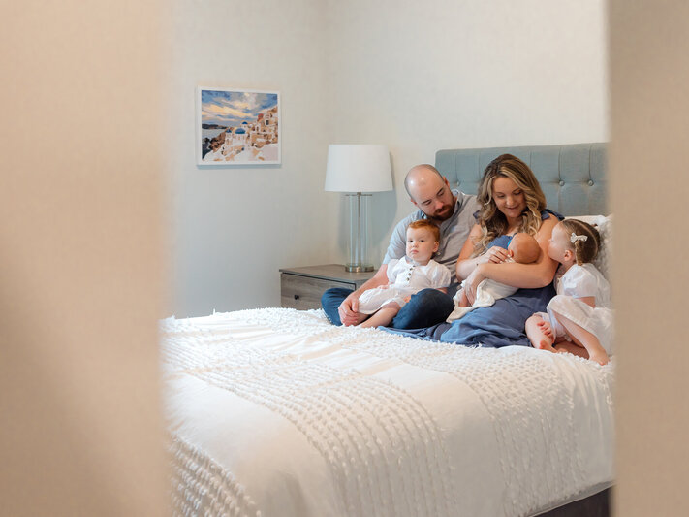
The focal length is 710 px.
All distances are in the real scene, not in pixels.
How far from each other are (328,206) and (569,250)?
2335 mm

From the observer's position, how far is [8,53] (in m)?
0.40

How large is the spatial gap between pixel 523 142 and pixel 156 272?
2867 mm

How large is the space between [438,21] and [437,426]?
2.57 m

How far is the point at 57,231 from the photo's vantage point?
16.0 inches

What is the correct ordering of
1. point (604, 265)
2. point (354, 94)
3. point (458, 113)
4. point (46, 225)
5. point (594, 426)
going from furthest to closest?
point (354, 94), point (458, 113), point (604, 265), point (594, 426), point (46, 225)

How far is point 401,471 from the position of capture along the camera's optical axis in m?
1.34

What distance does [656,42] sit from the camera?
0.25 metres

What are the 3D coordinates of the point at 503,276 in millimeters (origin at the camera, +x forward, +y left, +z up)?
(2206, -492, -57)

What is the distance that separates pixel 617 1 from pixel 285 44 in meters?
3.98

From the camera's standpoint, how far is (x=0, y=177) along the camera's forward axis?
40 cm

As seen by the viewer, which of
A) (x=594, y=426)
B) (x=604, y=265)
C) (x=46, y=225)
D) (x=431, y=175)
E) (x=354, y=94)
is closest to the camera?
(x=46, y=225)

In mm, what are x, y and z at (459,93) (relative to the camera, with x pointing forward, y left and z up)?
(3407, -551, 787)

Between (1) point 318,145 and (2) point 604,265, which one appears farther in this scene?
(1) point 318,145

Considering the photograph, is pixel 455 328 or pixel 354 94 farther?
pixel 354 94

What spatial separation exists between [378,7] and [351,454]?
3.11 meters

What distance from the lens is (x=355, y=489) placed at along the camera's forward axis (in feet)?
4.17

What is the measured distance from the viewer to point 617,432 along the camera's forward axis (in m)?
0.27

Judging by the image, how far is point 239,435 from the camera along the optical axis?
1.30 metres

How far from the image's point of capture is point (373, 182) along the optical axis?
12.0 feet

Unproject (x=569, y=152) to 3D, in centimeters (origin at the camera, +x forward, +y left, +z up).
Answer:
(273, -86, 40)

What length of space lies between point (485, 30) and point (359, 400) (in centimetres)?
233
